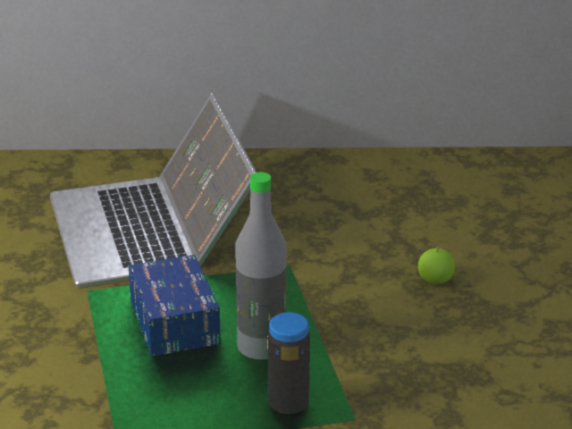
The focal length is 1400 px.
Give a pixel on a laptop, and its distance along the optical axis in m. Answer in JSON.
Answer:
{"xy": [157, 206], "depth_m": 2.518}

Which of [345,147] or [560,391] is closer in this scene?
[560,391]

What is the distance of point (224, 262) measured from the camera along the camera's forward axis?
2389 millimetres

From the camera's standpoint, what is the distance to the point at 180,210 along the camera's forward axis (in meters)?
2.49

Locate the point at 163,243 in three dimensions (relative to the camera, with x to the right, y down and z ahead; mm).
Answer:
(-212, 50, 2416)

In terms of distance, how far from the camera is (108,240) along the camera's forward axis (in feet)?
7.95

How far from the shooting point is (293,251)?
7.932 feet

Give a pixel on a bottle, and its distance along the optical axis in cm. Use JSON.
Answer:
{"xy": [259, 272], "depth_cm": 207.2}

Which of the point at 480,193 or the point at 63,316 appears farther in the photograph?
the point at 480,193

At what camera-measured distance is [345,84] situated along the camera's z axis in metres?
2.67

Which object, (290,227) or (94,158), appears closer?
(290,227)

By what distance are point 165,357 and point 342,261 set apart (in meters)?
0.39

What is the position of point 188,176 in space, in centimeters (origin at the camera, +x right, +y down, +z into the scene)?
(-17.5, -6.8, 251.0)

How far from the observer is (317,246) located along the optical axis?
2433 mm

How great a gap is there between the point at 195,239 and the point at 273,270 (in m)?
0.35

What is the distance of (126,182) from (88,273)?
302 mm

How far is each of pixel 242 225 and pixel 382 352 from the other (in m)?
0.43

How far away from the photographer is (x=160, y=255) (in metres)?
2.38

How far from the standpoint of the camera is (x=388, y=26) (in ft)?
8.54
